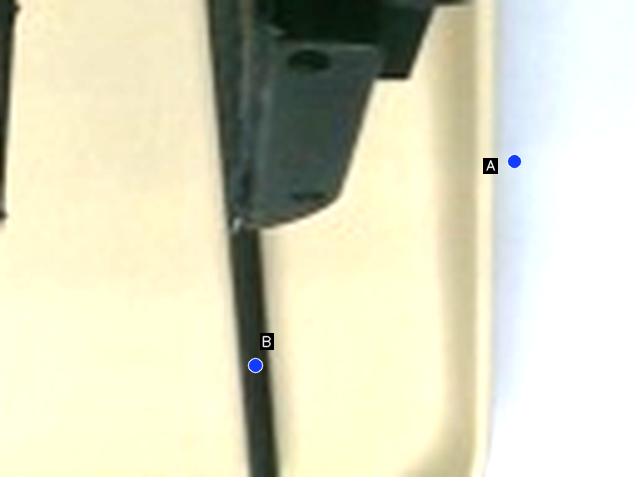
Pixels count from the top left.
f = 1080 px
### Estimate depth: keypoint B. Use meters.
Close to 0.204 metres.

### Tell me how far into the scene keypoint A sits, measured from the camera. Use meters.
It's roughly 0.180 metres from the lens.

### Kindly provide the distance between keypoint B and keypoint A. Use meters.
That's roughly 0.062 metres.

